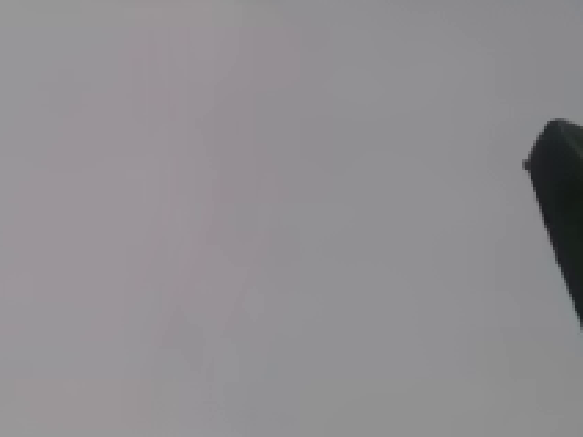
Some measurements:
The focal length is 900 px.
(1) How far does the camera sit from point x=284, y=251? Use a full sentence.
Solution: The range from the camera to point x=284, y=251 is 0.328 m.
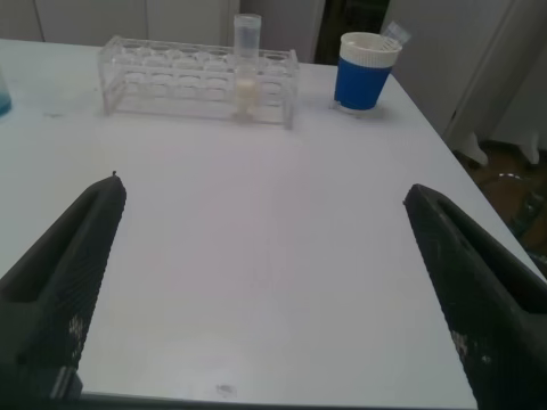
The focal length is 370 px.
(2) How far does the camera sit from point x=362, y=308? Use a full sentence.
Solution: The range from the camera to point x=362, y=308 is 0.282 m.
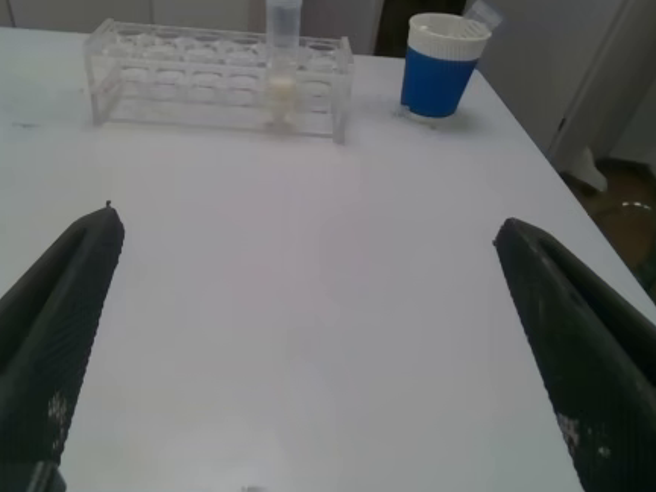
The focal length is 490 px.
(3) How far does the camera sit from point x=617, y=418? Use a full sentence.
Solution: The range from the camera to point x=617, y=418 is 0.079 m.
